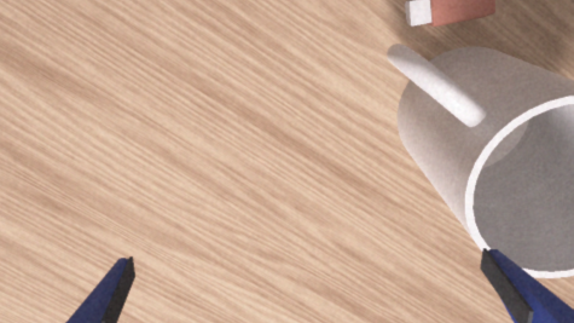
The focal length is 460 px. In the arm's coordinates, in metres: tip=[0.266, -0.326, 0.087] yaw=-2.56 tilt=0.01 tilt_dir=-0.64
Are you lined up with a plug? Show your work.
Plug: at (452, 4)
Going straight down, the gripper lands at: (285, 107)
Error right in the image ≈ 0.085 m
Error up in the image ≈ 0.059 m
Image right, in the arm's axes = (cos(yaw), sin(yaw)) = (cos(-2.56), sin(-2.56)) = (-0.836, -0.549)
Image up, in the arm's axes = (-sin(yaw), cos(yaw)) = (0.549, -0.836)
Move = error right · image right + error up · image up = 0.085 · (-0.836, -0.549) + 0.059 · (0.549, -0.836) = (-0.039, -0.096) m
Goal = tip + move = (0.266, -0.326) + (-0.039, -0.096) = (0.227, -0.422) m
Distance to move = √((-0.039)² + (-0.096)²) = 0.104 m
Lined up (within 0.02 m)? 0.104 ≥ 0.02, so no
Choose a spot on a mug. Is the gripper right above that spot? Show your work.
Mug: at (516, 169)
Going straight down, the gripper lands at: (285, 107)
Error right in the image ≈ 0.128 m
Error up in the image ≈ -0.033 m
Image right, in the arm's axes = (cos(yaw), sin(yaw)) = (cos(-2.56), sin(-2.56)) = (-0.836, -0.549)
Image up, in the arm's axes = (-sin(yaw), cos(yaw)) = (0.549, -0.836)
Move = error right · image right + error up · image up = 0.128 · (-0.836, -0.549) + (-0.033) · (0.549, -0.836) = (-0.125, -0.043) m
Goal = tip + move = (0.266, -0.326) + (-0.125, -0.043) = (0.141, -0.369) m
Distance to move = √((-0.125)² + (-0.043)²) = 0.132 m
Lined up (within 0.02 m)? 0.132 ≥ 0.02, so no
